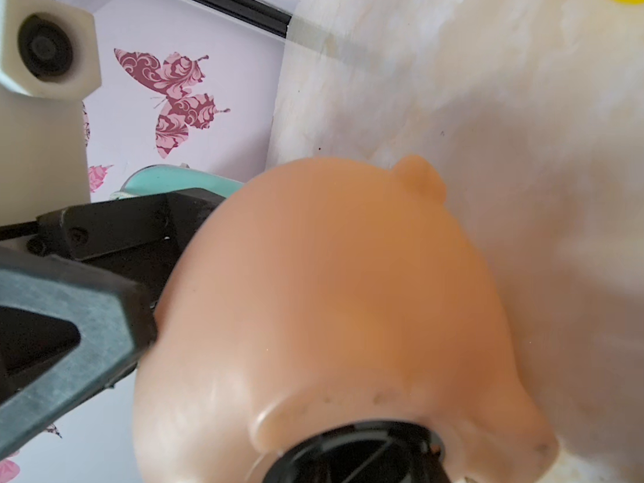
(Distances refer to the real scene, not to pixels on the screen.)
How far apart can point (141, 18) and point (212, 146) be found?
221mm

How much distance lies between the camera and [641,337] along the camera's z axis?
3.35 inches

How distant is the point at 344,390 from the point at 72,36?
17.0 cm

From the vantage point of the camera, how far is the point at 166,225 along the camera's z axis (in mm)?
202

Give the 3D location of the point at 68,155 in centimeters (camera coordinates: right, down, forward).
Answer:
(-10.4, -3.3, 17.9)

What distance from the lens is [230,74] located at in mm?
762

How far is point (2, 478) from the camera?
64.9 centimetres

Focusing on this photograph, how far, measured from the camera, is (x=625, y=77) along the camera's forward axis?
9.9 centimetres

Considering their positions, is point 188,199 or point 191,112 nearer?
point 188,199

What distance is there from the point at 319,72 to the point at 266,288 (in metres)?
0.423

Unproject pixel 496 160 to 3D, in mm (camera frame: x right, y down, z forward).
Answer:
(67, -29, 144)

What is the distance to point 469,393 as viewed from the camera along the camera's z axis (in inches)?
3.21

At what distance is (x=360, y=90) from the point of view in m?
0.308

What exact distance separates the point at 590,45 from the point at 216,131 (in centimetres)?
70.5

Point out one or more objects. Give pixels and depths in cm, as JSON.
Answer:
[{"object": "black plug", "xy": [362, 465], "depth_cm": 8.7}]

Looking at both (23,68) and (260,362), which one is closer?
(260,362)

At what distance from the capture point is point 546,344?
110 millimetres

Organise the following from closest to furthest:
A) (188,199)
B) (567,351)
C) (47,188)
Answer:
1. (567,351)
2. (47,188)
3. (188,199)
